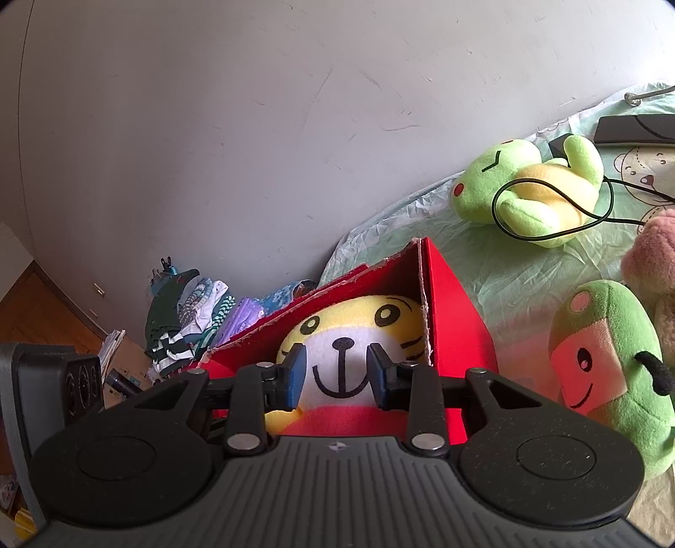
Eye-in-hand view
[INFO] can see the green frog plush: yes
